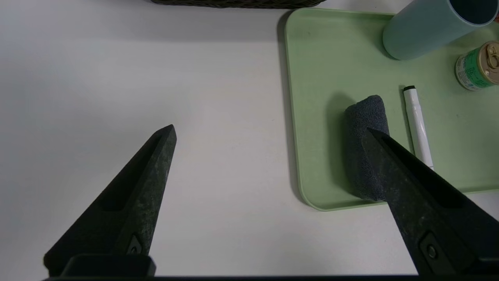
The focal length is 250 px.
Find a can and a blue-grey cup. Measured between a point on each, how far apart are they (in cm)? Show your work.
Can: at (477, 64), depth: about 35.6 cm
Blue-grey cup: at (432, 22), depth: about 28.9 cm
Offset across the image: about 11.8 cm
Depth offset = 35.6 - 28.9 = 6.7 cm
Distance = sqrt(offset across the image^2 + depth offset^2) = sqrt(11.8^2 + 6.7^2) = 13.6 cm
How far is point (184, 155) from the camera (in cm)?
29.2
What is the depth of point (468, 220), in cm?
7.0
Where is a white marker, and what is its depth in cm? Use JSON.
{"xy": [413, 107], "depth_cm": 34.9}
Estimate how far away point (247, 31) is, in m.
0.33
